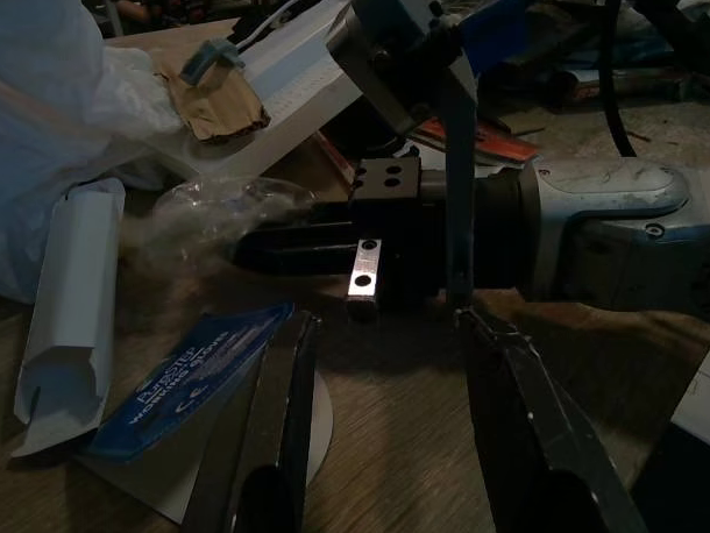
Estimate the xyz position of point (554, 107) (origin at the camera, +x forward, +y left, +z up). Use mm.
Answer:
(429, -180, 144)

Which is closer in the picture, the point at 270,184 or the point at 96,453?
the point at 96,453

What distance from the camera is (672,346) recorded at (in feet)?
0.682

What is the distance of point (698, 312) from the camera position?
180 millimetres

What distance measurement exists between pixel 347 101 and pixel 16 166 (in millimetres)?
188

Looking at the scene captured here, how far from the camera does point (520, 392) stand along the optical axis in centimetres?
7.6

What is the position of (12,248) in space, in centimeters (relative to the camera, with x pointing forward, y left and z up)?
(22.9, 16.6, 0.9)

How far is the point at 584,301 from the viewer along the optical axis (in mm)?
194

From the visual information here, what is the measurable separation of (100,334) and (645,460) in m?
0.208

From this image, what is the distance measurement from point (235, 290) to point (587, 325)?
0.167 meters

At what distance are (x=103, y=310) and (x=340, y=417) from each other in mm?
107

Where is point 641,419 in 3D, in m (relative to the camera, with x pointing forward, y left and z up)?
(0.180, -0.109, -0.058)

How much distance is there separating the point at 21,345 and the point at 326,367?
0.462 ft

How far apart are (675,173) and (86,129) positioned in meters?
0.274

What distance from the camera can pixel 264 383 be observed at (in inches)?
3.09

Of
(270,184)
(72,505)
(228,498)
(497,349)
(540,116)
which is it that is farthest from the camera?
(540,116)

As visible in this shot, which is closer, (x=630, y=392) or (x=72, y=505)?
(x=72, y=505)

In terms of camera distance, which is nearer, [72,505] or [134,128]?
[72,505]

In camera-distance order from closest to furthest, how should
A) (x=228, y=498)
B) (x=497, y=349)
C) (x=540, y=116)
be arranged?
1. (x=228, y=498)
2. (x=497, y=349)
3. (x=540, y=116)

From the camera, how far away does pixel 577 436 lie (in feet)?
0.224

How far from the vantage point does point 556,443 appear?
0.221 ft

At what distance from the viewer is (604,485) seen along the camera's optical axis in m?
0.063

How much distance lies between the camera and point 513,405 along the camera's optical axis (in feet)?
0.252
